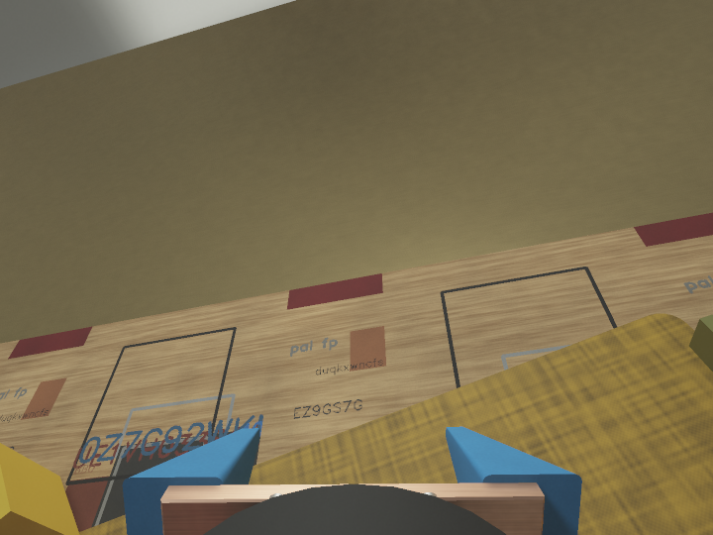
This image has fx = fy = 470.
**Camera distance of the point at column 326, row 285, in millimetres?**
337 mm

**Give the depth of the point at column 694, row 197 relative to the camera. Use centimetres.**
141.9 cm

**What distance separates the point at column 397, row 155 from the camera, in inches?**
78.6 in

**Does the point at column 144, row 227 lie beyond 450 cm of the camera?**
No

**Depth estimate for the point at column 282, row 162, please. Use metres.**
2.200 m

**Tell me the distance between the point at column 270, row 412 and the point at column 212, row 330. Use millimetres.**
89 mm

